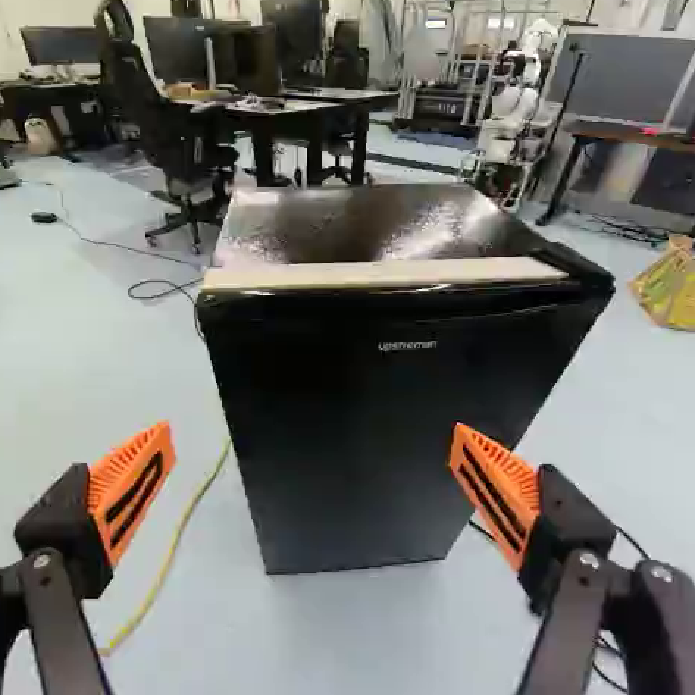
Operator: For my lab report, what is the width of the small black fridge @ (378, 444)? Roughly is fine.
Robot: 46 centimeters
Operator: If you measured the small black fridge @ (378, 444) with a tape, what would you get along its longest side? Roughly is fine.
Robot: 87 centimeters
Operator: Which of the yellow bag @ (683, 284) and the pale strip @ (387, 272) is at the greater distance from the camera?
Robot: the yellow bag
